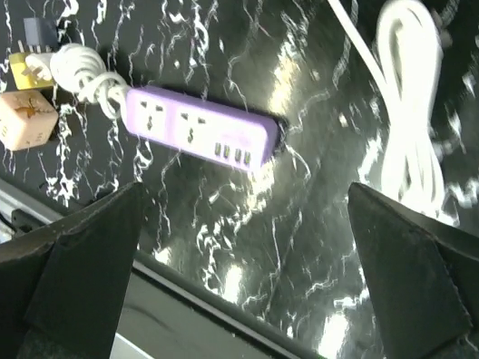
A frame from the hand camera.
[request] Identify whether the beige cube at (21, 120) is left or right of the gripper in the image.
A) left
B) right
[reply] A
[request] Identify whether the small yellow plug at (23, 67) is left or right of the gripper in the image.
A) right
B) left
[reply] B
[request] How far does the hand need to go straight ahead to be even with the small yellow plug at (23, 67)?
A) 45.6 centimetres
B) 28.1 centimetres
[reply] B
